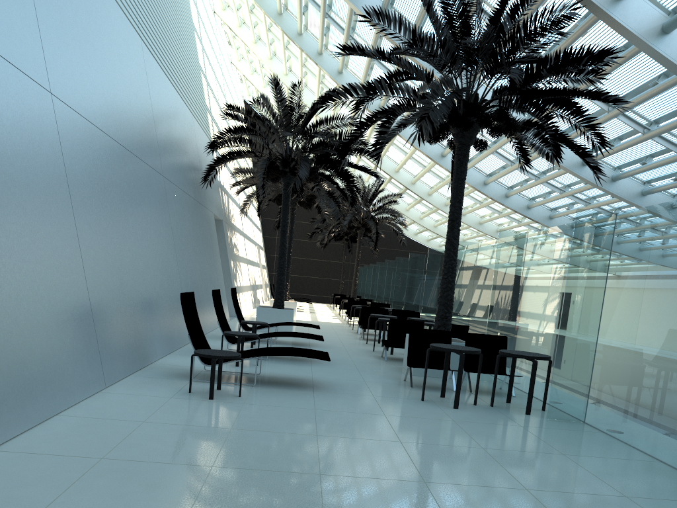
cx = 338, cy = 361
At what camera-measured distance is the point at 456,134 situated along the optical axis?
10099mm

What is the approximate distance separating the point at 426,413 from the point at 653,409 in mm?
2441

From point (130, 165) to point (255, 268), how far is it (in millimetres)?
21179

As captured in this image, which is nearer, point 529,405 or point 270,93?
point 529,405

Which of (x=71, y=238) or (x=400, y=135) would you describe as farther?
(x=400, y=135)

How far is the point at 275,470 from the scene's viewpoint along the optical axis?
443 centimetres

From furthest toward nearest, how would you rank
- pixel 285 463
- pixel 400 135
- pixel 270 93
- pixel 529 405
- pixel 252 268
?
pixel 270 93, pixel 252 268, pixel 400 135, pixel 529 405, pixel 285 463

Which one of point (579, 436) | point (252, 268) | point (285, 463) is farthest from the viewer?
point (252, 268)

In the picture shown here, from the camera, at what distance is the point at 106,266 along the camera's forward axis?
7280 mm

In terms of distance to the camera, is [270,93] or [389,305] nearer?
[389,305]

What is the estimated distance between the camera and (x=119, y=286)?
7723mm

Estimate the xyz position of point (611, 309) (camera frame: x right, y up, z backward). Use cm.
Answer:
(332, 62, -700)

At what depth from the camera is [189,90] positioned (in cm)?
1588

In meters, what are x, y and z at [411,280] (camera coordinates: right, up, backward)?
(2.33, 2.59, -18.39)

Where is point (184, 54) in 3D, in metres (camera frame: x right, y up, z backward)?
(-4.24, 8.45, -15.88)

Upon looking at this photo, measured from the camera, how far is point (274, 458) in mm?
4720

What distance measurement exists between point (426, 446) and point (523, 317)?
198 inches

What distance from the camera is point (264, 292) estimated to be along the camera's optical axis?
3536cm

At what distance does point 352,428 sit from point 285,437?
86 centimetres

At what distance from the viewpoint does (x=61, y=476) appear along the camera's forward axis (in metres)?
3.89

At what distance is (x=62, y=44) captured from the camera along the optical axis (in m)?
6.79

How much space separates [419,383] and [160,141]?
7069 mm

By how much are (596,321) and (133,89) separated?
8282mm
